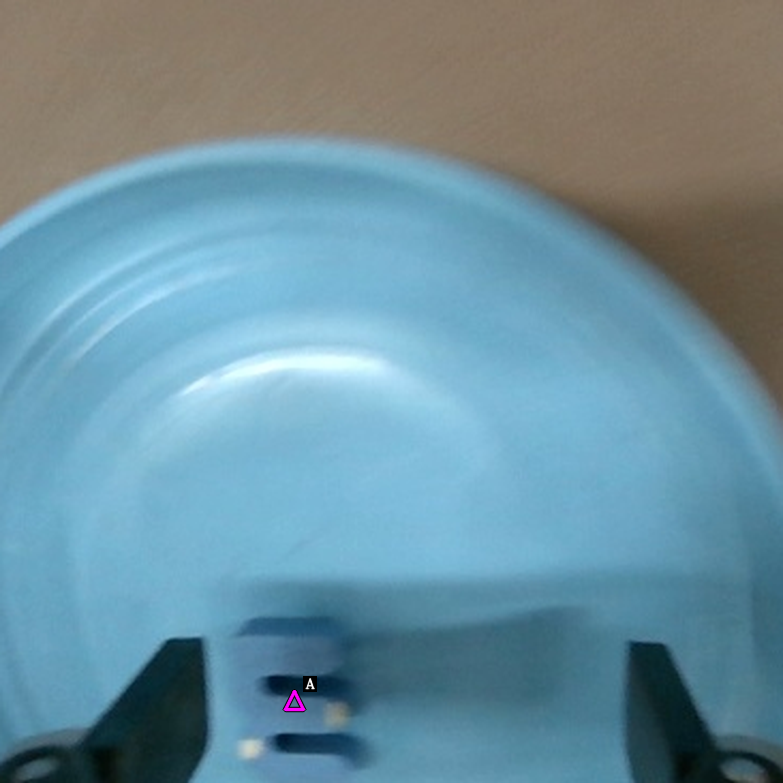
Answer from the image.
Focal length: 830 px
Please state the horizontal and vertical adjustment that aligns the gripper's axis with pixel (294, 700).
3 centimetres to the left, 1 centimetre down
